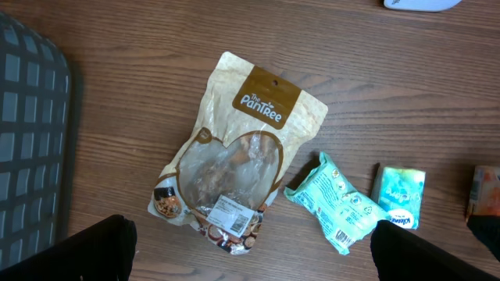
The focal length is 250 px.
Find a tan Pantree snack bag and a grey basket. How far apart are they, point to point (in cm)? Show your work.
Tan Pantree snack bag: pixel (261, 116), depth ~ 30.5 cm
Grey basket: pixel (35, 76), depth ~ 24.9 cm
Difference in the image plane ~ 22.9 cm
Depth difference = 30.5 - 24.9 = 5.6 cm
Distance = sqrt(difference in the image plane**2 + depth difference**2) = sqrt(22.9**2 + 5.6**2) = 23.6 cm
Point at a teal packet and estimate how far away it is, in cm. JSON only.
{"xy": [348, 214], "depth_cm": 31.0}
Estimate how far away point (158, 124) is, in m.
0.343
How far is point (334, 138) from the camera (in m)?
0.335
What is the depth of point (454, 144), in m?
0.330
